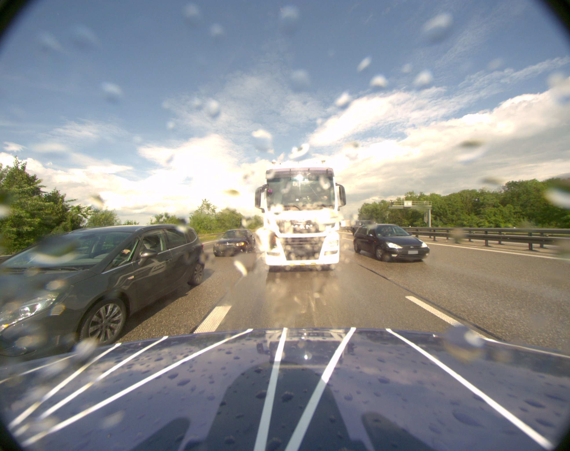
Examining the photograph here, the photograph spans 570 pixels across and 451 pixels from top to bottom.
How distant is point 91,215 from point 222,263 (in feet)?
61.3

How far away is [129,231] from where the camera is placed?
17.9m

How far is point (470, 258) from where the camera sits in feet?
27.9

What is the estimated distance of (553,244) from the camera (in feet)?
27.2

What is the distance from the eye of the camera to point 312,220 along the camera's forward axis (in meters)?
6.77

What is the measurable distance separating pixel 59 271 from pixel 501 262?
12327mm

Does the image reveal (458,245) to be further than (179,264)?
Yes

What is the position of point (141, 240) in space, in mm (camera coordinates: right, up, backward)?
(-2669, -226, -3683)

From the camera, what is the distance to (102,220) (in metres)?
16.3

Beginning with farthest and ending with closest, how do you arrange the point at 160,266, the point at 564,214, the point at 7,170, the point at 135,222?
the point at 564,214 → the point at 135,222 → the point at 7,170 → the point at 160,266

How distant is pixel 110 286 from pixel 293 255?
448cm

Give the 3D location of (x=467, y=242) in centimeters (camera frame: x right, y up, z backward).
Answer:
(1312, -108, -1445)

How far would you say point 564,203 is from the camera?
107 feet

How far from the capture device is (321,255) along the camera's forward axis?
636 cm

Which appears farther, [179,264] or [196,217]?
[196,217]

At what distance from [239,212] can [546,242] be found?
6217 cm

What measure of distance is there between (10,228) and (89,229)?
5.45 metres

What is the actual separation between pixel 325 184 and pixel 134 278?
18.1 ft

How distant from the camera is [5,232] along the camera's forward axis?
32.6 ft

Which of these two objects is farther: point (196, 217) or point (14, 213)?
point (196, 217)

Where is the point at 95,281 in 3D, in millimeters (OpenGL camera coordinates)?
(-2503, -711, -2634)

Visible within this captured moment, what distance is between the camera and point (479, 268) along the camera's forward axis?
21.9 feet

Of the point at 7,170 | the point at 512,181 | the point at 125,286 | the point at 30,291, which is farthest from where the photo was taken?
the point at 512,181
